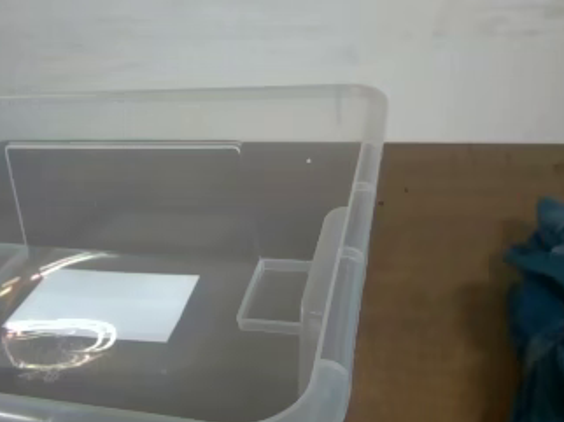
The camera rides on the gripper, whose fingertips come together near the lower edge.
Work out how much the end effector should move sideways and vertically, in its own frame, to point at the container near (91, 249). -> Left by 5.6 inches, down by 6.5 inches.
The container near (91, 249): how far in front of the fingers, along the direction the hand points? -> 13.3 inches.
